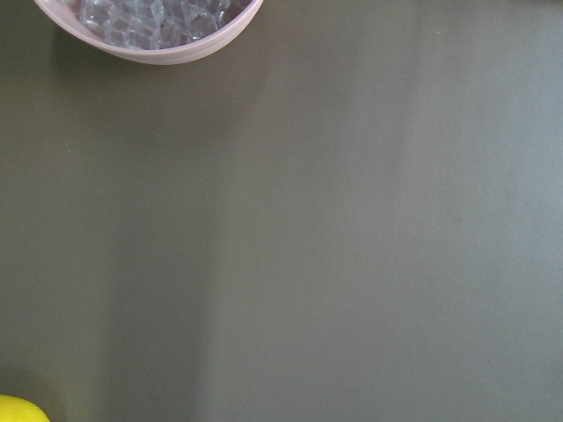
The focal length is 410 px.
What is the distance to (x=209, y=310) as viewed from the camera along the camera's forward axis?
14.95 inches

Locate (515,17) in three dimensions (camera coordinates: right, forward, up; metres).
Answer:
(0.228, 0.397, 0.189)

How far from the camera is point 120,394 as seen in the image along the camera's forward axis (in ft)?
1.231

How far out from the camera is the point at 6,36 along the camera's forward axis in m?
0.380

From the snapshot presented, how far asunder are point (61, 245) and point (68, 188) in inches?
2.10

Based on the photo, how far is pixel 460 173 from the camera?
0.391 meters

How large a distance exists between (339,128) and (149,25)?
188 mm

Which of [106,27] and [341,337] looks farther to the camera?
[341,337]

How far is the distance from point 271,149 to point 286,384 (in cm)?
22.2

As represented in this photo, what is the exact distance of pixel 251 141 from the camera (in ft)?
1.263

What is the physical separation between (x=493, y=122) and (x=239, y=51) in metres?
0.253

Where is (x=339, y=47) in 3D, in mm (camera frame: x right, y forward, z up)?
(54, 390, 155)

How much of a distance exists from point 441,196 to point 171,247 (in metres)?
0.260

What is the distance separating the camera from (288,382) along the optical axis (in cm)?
38.1

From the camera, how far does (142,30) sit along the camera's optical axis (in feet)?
1.106

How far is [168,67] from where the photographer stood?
1.259 feet

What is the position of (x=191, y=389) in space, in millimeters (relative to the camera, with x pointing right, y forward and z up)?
(-85, 377, -167)

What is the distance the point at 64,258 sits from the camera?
14.82 inches

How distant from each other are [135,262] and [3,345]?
0.468 feet

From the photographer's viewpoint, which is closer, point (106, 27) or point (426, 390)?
point (106, 27)
